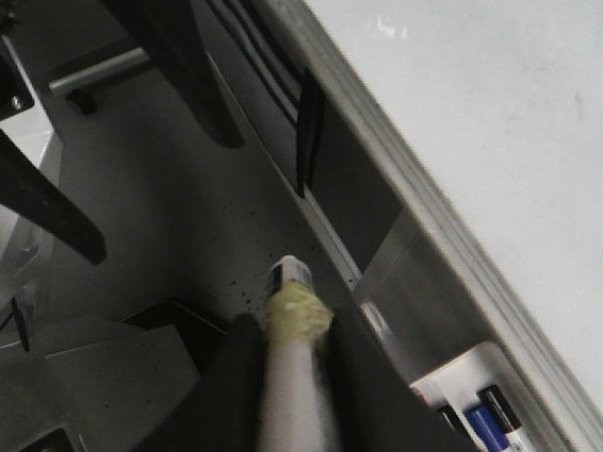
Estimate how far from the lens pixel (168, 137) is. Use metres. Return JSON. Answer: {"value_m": 1.193}
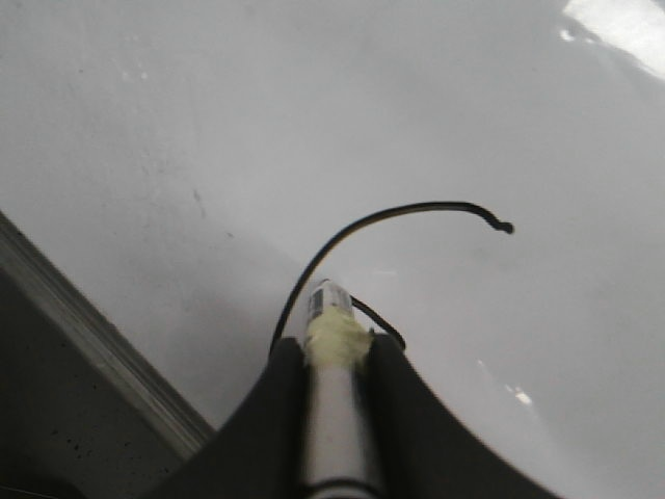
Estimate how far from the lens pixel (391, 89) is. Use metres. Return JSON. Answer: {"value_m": 0.189}
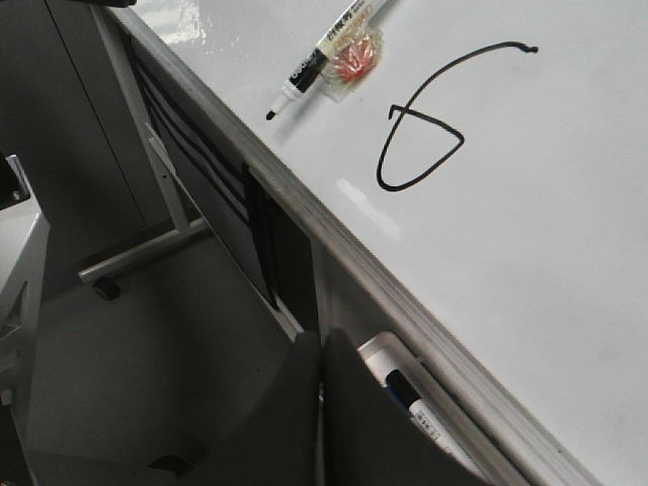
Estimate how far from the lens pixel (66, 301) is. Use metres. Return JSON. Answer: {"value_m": 1.313}
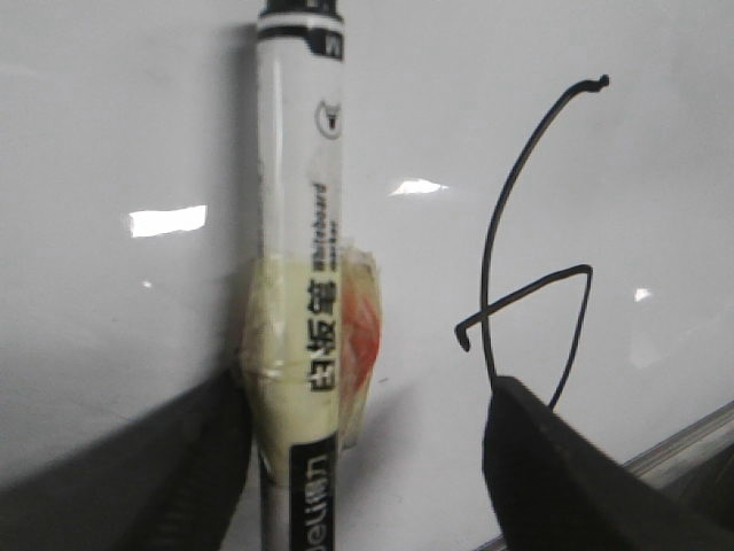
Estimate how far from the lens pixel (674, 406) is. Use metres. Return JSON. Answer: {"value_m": 0.221}
